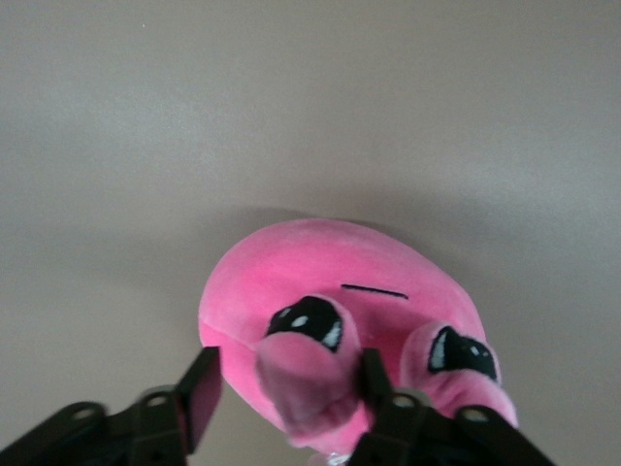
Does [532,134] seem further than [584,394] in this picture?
No

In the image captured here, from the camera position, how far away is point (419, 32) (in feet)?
0.923

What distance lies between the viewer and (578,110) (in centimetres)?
29.4

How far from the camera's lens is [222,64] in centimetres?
28.2

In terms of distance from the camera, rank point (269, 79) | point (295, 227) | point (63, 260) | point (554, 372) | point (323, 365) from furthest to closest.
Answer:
point (554, 372), point (63, 260), point (269, 79), point (295, 227), point (323, 365)

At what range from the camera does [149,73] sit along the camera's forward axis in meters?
0.282

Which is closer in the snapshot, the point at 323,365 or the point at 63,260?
the point at 323,365

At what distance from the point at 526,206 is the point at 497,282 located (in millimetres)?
68

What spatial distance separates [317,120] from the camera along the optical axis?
0.291 m

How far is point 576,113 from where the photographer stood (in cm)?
29.4

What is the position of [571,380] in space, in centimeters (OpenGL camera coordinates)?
(23.2, -12.9, -33.6)

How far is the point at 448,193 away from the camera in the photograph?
0.304 metres

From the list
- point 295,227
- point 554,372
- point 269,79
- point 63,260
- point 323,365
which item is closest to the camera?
point 323,365

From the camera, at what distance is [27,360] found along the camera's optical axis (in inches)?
12.60

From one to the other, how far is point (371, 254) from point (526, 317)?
0.664 ft

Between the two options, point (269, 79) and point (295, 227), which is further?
point (269, 79)

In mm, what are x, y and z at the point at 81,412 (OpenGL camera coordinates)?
(-67, -50, -107)

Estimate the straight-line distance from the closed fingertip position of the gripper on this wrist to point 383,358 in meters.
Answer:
0.053

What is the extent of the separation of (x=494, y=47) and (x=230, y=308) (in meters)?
0.272

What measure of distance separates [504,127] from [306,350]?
247mm

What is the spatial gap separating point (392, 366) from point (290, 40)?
23.8cm

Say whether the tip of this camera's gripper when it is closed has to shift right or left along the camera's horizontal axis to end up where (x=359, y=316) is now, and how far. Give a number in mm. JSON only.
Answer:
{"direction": "right", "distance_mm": 34}

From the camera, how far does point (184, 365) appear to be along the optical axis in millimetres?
325

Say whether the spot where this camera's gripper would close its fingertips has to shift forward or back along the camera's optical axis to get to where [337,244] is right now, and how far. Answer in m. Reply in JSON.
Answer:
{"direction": "forward", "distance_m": 0.046}

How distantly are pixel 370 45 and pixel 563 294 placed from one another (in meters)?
0.263

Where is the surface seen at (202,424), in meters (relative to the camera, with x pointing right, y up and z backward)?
(-0.041, -0.069, -0.137)

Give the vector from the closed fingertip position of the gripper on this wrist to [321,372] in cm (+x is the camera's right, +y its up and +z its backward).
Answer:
(1.4, 0.7, 1.1)
